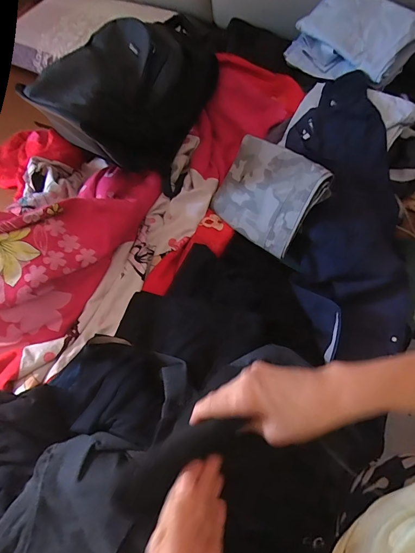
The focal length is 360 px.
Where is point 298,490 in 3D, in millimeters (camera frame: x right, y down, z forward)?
(147, 346, 580)

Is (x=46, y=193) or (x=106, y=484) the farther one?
(x=46, y=193)

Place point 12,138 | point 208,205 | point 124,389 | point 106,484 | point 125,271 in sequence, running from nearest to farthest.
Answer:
point 106,484
point 124,389
point 125,271
point 208,205
point 12,138

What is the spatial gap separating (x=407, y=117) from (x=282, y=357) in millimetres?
589

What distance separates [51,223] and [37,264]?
90 millimetres

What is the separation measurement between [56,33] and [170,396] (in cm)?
126.3

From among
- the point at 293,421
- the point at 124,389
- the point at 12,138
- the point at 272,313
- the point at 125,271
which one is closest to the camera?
the point at 293,421

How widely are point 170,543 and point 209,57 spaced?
98.0 centimetres

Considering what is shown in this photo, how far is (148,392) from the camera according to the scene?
611 mm

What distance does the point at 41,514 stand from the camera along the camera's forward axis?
54.9cm

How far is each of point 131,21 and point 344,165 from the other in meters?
0.609

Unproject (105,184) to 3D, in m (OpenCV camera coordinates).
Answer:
(-0.240, -0.216, 0.839)

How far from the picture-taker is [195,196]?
891 millimetres

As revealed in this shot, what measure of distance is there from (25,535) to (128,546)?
0.171m

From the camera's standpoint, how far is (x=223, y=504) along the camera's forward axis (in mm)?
340

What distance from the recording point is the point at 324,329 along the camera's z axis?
697mm

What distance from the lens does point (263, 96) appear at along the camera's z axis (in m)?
0.913

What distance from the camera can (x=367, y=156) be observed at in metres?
0.779

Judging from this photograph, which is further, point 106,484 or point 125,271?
point 125,271

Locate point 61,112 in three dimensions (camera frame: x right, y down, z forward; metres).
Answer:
(-0.284, -0.320, 0.696)

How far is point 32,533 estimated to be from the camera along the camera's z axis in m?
0.539

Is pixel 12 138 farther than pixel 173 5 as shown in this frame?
No

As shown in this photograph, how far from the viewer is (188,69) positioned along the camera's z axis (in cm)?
87.4
